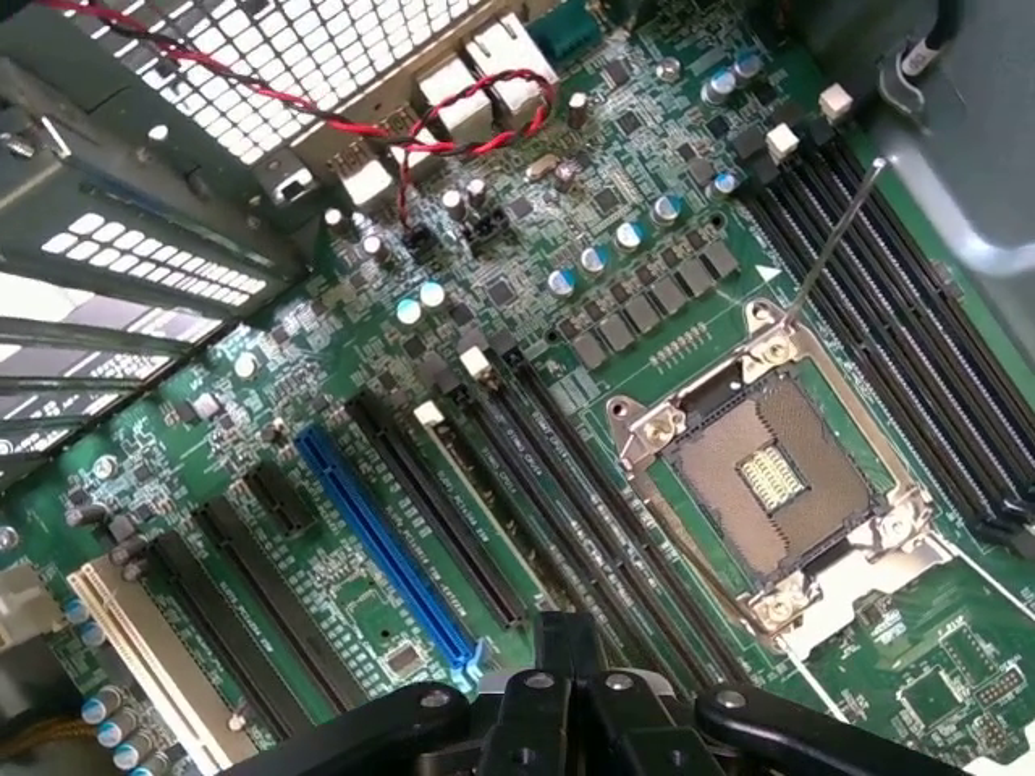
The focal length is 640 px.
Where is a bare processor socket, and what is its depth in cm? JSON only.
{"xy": [767, 477], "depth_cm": 20.9}
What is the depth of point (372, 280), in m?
0.211
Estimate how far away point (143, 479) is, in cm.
21.1
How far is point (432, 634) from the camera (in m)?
0.202
